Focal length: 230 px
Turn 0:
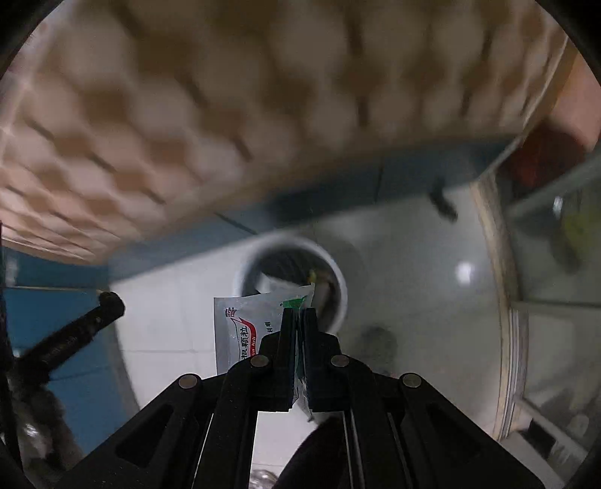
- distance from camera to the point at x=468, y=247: 56 centimetres
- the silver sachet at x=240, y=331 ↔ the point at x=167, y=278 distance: 83 centimetres
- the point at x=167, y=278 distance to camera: 80 centimetres
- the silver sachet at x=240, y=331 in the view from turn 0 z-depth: 13 centimetres
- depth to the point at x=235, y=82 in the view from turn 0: 11 centimetres
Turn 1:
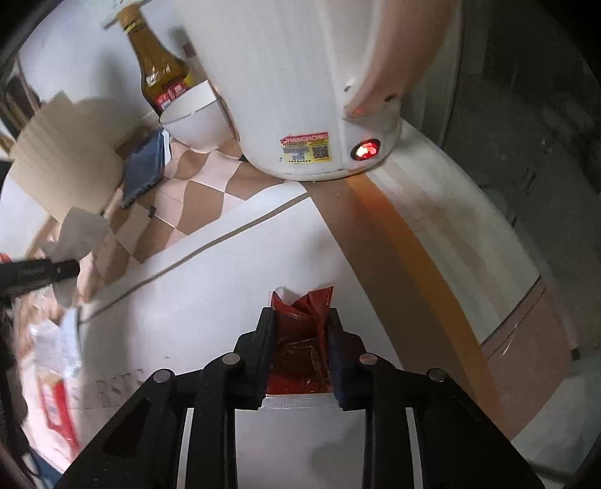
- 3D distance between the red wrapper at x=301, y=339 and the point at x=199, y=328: 8 centimetres
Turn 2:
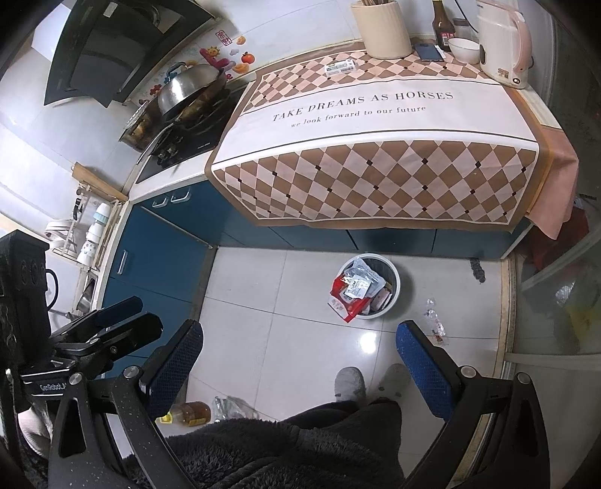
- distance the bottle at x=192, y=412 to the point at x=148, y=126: 157 centimetres
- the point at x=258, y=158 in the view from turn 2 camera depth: 53 centimetres
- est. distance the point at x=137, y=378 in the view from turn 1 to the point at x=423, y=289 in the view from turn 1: 24 centimetres
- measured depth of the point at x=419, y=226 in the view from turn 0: 60 centimetres
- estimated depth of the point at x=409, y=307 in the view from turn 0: 58 centimetres
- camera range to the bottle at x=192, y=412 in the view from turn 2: 104 centimetres
